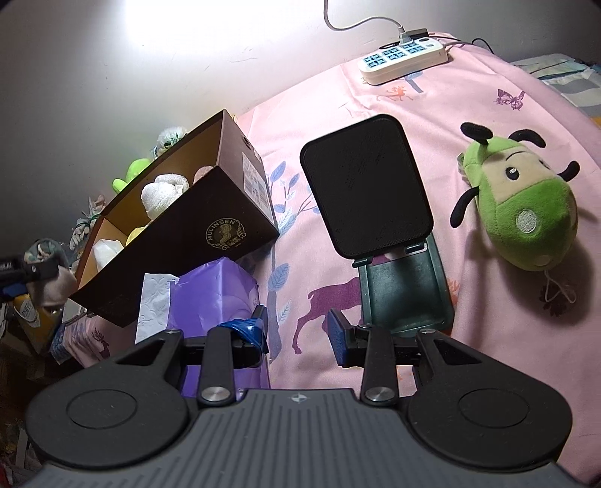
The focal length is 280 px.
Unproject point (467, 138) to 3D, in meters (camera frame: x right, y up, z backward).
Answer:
(0.192, 0.121, -0.264)

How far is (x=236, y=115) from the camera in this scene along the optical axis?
2.206 feet

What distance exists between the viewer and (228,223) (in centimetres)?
29.4

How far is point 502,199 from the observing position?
0.149 m

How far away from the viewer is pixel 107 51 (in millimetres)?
463

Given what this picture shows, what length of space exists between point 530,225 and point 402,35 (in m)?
0.488

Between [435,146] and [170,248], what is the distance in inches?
12.64

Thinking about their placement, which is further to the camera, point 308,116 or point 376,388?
point 308,116

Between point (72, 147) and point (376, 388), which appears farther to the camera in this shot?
point (72, 147)

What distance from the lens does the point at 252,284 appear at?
0.286m

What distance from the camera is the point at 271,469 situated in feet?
0.118

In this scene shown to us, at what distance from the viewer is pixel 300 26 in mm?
505

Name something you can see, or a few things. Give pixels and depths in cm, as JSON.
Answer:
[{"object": "tissue pack", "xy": [210, 296], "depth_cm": 23.0}]

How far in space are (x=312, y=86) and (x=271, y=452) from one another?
0.657m

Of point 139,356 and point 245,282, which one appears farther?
point 245,282

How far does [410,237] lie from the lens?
17.6 cm

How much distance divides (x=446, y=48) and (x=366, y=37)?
0.212 metres

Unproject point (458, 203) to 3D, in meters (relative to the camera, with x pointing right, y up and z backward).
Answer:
(0.118, 0.030, -0.185)
